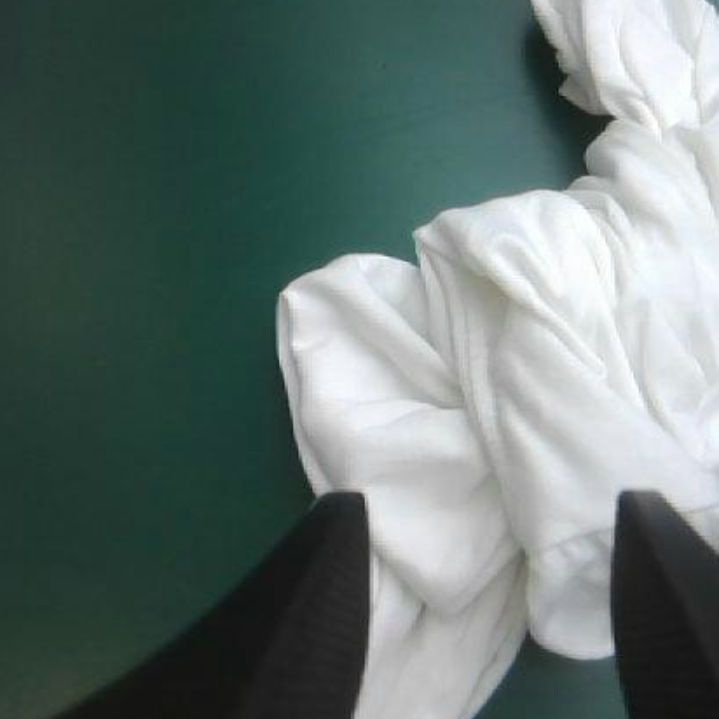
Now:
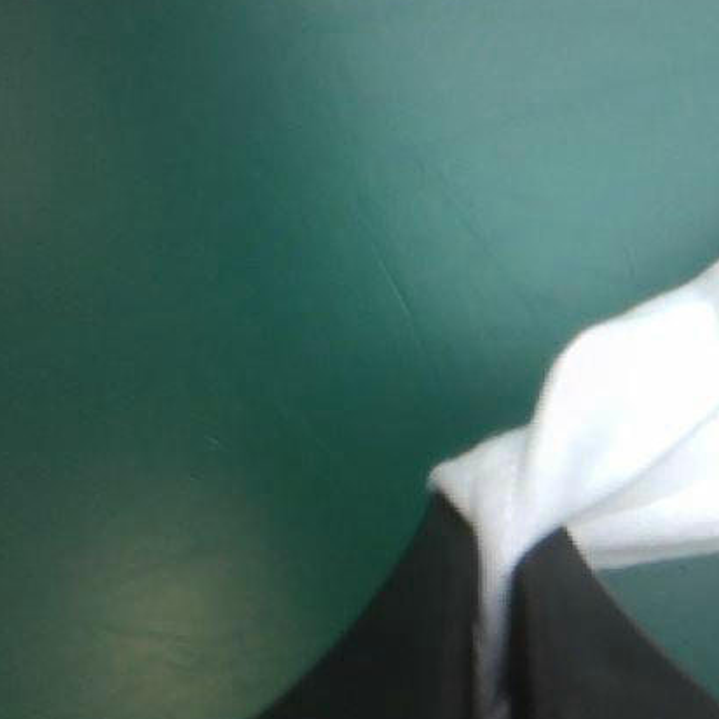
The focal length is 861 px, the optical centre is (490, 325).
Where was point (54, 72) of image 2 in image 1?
[313, 76]
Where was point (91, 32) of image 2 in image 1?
[347, 54]
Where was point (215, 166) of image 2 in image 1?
[422, 159]
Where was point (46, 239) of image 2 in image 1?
[276, 191]
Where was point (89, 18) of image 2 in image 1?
[348, 45]
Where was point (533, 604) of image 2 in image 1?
on the gripper
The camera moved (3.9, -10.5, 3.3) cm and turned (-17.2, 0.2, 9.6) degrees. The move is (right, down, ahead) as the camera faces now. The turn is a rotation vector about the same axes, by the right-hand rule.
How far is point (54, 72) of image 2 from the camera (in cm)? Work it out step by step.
Same point in image 1: (313, 76)
Lens distortion: small
With the camera's turn undone = (313, 76) rotated by (17.2, -0.2, -9.6) degrees = (216, -199)
Parallax in y = -199 - 72 = -271 px
Pixels from centre = -199 - 325 = -524 px
Depth = (focal length · move down - pixels from centre · move ahead) / parallax = (861 · (-10.5) - (-524) · 3.3) / (-271) = (-9040.5 - (-1729.2)) / (-271) = -7311.3 / (-271) = 27.0 cm
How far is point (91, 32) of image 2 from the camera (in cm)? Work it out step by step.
Same point in image 1: (347, 54)
Lens distortion: small
With the camera's turn undone = (347, 54) rotated by (17.2, -0.2, -9.6) degrees = (248, -235)
Parallax in y = -235 - 32 = -267 px
Pixels from centre = -235 - 325 = -560 px
Depth = (focal length · move down - pixels from centre · move ahead) / parallax = (861 · (-10.5) - (-560) · 3.3) / (-267) = (-9040.5 - (-1848)) / (-267) = -7192.5 / (-267) = 26.9 cm
